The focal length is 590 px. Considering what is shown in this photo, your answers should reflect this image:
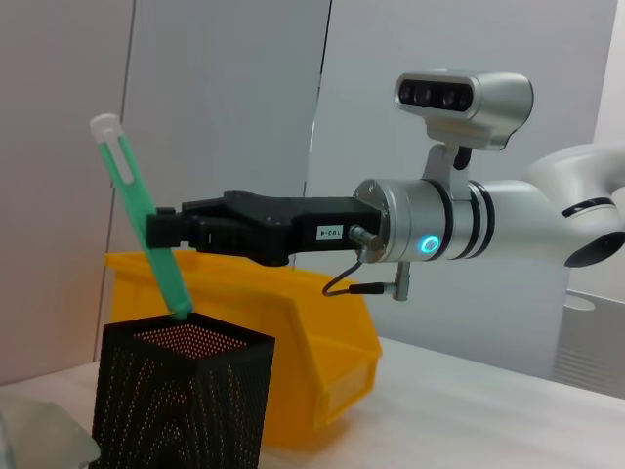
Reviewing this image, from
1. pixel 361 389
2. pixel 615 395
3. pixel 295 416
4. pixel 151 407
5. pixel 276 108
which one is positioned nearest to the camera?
pixel 151 407

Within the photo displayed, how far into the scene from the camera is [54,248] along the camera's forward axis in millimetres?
534

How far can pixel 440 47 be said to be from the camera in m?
0.875

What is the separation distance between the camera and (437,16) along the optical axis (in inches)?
34.44

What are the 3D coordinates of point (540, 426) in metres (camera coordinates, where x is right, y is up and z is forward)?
(0.236, -0.190, 0.603)

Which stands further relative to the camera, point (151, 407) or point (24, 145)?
point (24, 145)

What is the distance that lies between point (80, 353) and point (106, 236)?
116mm

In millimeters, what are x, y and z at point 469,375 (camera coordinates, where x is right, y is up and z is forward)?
(203, -172, 743)

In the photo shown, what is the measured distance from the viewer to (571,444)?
1.860 feet

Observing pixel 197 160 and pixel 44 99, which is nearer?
pixel 44 99

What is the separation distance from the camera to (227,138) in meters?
0.735

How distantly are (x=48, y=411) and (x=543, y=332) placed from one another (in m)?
0.709

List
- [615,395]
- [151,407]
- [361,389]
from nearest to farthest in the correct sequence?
[151,407], [361,389], [615,395]

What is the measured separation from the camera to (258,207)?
14.88 inches

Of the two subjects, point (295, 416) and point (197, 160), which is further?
point (197, 160)

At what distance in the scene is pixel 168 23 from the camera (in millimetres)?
614

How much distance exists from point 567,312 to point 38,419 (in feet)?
5.192

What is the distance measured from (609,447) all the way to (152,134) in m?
0.545

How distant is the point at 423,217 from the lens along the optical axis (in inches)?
15.70

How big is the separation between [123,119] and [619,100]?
1881mm

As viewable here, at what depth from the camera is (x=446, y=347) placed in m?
0.894

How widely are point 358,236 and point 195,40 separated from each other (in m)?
0.377

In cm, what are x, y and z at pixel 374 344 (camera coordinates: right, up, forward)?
(6.4, -10.0, 55.6)
